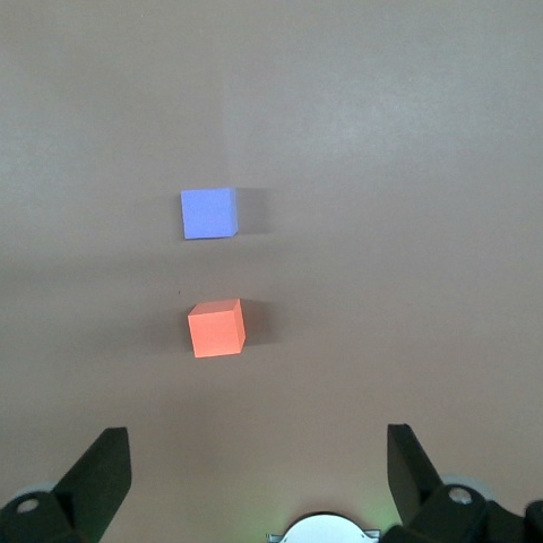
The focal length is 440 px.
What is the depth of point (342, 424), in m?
0.673
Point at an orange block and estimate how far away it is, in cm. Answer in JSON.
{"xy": [215, 321], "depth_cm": 57.3}
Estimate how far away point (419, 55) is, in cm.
54.9
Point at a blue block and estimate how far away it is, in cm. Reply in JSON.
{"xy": [208, 208], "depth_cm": 54.3}
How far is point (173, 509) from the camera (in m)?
0.722
